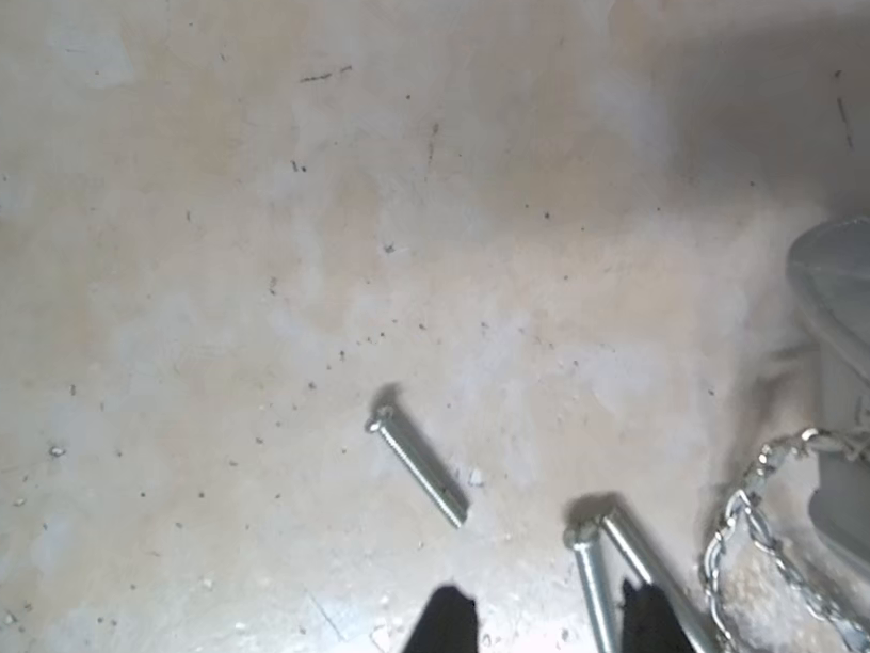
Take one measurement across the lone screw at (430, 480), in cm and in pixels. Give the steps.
True span ≈ 3.5 cm
Edges: (375, 397), (461, 527)
Span in pixels = √((461 - 375)² + (527 - 397)²) = 156 px
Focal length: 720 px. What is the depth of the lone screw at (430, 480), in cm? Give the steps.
Distance from the camera = focal length · true span / span in pixels = 720 · 3.5 / 156 = 16.2 cm
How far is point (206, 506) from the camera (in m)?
0.174
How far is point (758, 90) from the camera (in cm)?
17.2
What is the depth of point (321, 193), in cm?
17.2
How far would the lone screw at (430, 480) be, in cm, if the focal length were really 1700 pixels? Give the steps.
Distance from the camera = focal length · true span / span in pixels = 1700 · 3.5 / 156 = 38.1 cm
